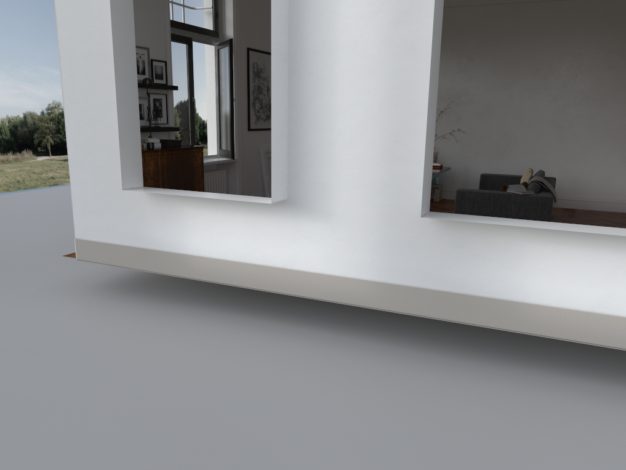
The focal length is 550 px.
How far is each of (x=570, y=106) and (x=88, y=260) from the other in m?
8.54

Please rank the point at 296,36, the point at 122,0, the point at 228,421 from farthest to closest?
the point at 122,0 → the point at 296,36 → the point at 228,421

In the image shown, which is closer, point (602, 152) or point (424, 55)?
point (424, 55)

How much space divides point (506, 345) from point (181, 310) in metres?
3.24

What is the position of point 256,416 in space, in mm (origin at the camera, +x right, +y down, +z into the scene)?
(-385, 1244, 3724)

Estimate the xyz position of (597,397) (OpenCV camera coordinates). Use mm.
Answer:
(2137, 1214, 4065)

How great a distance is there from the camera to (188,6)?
7.93 metres

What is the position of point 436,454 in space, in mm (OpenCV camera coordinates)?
(762, 1350, 3331)

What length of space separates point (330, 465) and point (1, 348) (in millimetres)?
3210

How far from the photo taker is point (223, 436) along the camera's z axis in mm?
3481

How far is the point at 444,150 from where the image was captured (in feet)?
36.1

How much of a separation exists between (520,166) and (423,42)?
704cm

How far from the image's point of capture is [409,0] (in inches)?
163

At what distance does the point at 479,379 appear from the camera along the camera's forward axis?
4.31 meters

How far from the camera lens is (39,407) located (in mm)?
3787

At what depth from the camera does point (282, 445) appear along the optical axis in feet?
11.1

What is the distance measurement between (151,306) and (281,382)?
2.22 meters

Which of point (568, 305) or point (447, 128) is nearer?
point (568, 305)

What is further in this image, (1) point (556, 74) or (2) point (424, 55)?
(1) point (556, 74)

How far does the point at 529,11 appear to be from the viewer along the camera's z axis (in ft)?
32.6

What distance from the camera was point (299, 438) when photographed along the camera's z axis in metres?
3.47

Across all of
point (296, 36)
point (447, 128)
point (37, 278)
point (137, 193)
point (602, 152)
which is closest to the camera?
point (296, 36)

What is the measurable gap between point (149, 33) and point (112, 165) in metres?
2.14
